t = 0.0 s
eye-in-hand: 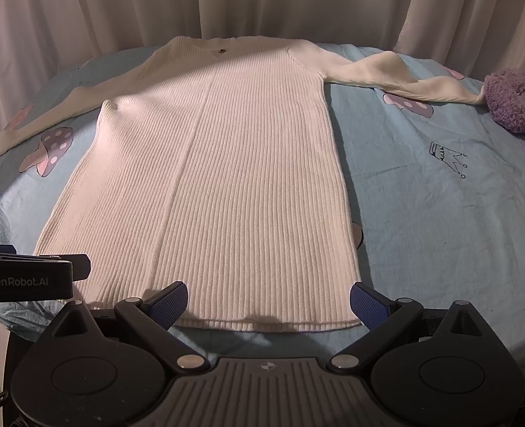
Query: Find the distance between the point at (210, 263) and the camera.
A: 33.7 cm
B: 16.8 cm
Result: B: 16.8 cm
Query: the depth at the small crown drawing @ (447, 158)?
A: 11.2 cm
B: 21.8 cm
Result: B: 21.8 cm
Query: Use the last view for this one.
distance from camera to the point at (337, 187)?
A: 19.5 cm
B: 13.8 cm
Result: A: 19.5 cm
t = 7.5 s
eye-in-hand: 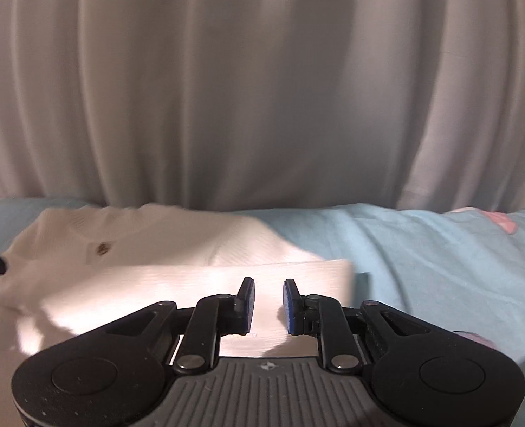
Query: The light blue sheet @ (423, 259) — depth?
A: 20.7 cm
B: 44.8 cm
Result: A: 20.7 cm
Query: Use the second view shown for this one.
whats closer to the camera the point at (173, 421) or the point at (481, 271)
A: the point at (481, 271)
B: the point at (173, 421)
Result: B: the point at (173, 421)
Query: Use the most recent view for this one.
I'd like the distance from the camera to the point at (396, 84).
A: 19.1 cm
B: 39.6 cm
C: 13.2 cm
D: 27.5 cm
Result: D: 27.5 cm
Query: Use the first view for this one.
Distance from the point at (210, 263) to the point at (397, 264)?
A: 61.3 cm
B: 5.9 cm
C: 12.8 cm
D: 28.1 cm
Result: C: 12.8 cm
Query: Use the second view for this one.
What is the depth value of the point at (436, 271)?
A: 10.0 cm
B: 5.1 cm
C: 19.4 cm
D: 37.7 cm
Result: C: 19.4 cm
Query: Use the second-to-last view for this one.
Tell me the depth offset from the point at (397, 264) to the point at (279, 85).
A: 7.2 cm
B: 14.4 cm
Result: B: 14.4 cm
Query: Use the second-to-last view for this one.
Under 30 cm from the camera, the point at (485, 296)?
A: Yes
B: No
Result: A: Yes
